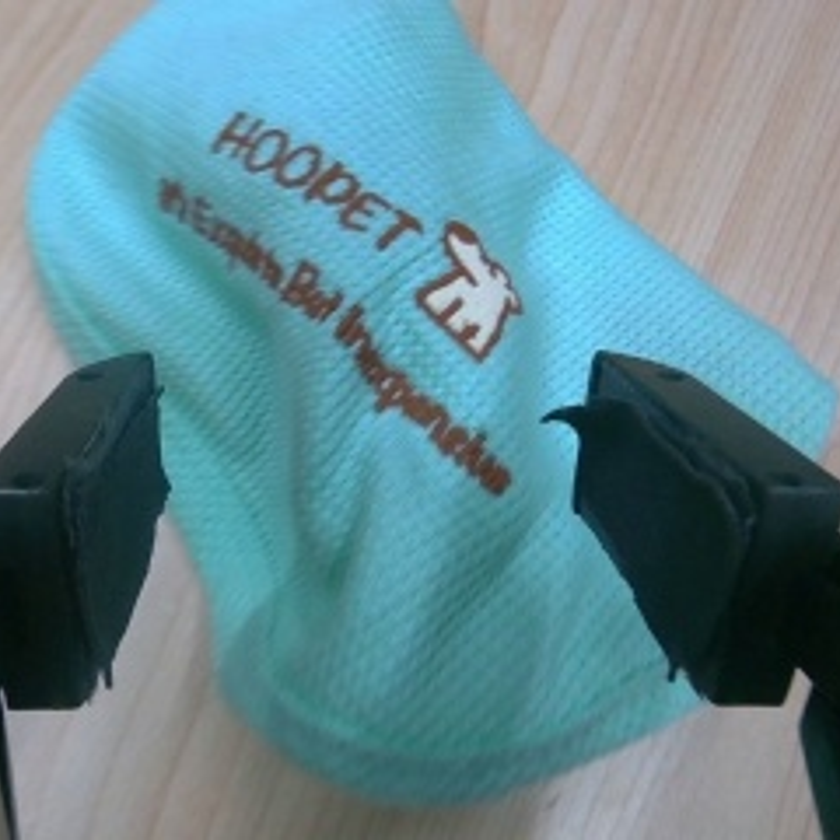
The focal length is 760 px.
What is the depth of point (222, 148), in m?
0.148
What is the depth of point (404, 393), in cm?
12.5
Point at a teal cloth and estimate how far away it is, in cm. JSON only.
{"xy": [320, 229], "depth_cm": 13.5}
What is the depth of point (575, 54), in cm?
19.3
